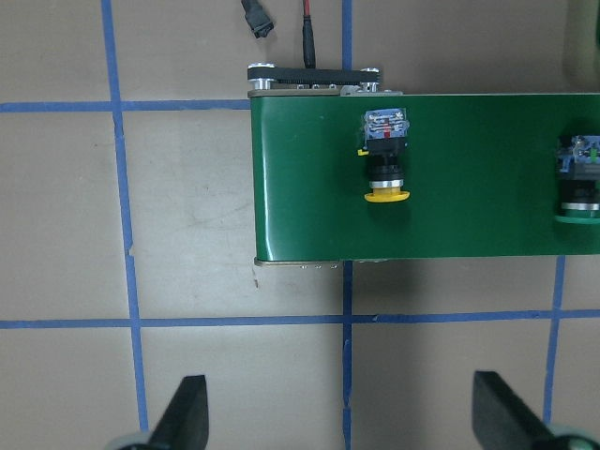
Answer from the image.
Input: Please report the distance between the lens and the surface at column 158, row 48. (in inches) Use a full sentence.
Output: The surface at column 158, row 48 lies at roughly 17.2 inches from the camera.
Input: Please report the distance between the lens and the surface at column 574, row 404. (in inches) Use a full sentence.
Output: The surface at column 574, row 404 lies at roughly 20.4 inches from the camera.
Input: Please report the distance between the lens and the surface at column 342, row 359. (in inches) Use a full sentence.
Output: The surface at column 342, row 359 lies at roughly 19.8 inches from the camera.
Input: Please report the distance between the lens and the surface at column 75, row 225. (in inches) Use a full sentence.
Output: The surface at column 75, row 225 lies at roughly 18.5 inches from the camera.
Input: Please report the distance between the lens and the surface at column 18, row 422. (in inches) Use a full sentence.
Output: The surface at column 18, row 422 lies at roughly 20.1 inches from the camera.
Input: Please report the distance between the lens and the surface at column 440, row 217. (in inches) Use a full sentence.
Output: The surface at column 440, row 217 lies at roughly 15.9 inches from the camera.
